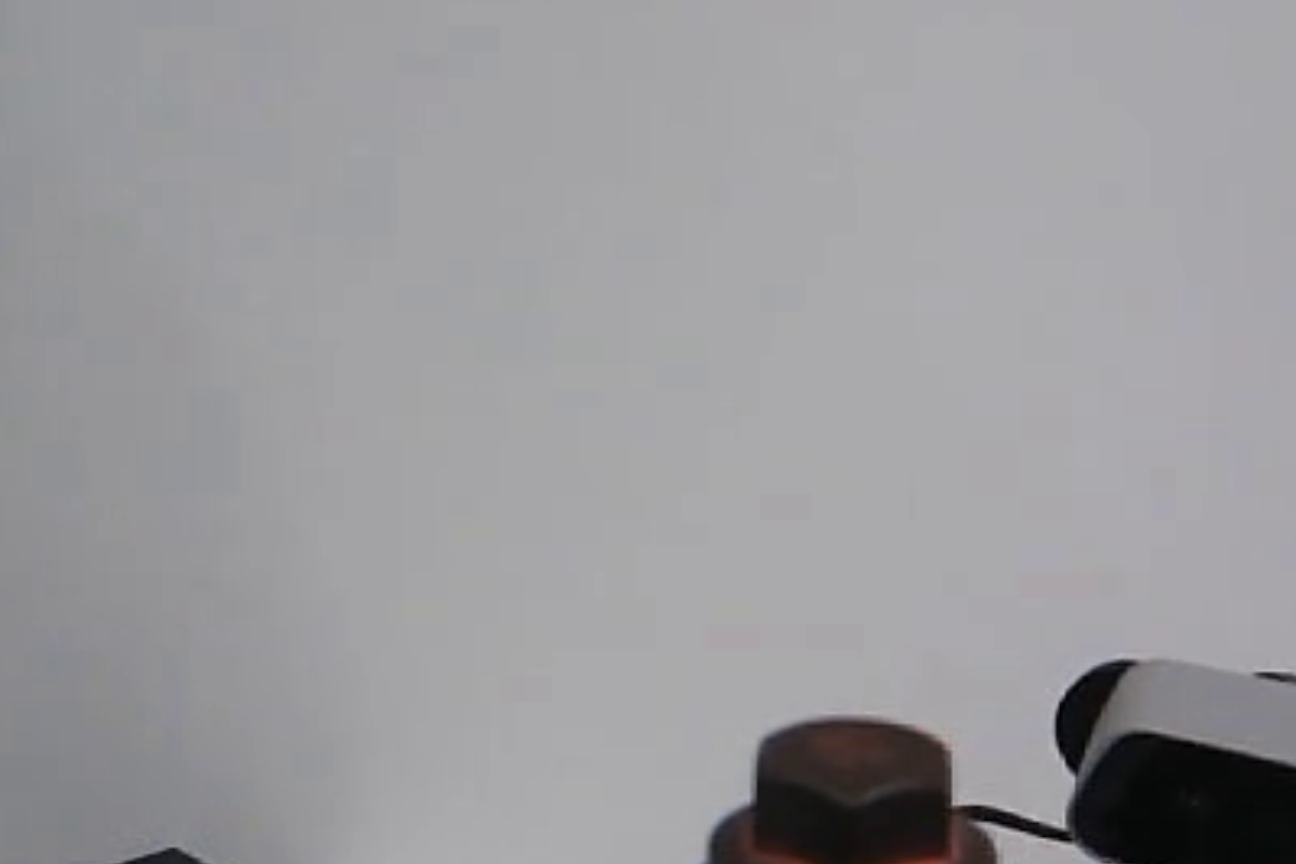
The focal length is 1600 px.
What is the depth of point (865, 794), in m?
0.104
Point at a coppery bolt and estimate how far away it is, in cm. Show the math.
Location: (852, 790)
Edges: (755, 799), (950, 799)
Apparent size = 950 - 755 = 195 px
Actual size ≈ 1.3 cm
Depth = focal length * actual size / apparent size = 1600 * 1.3 / 195 = 10.7 cm
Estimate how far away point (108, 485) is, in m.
0.832
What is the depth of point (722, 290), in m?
0.724
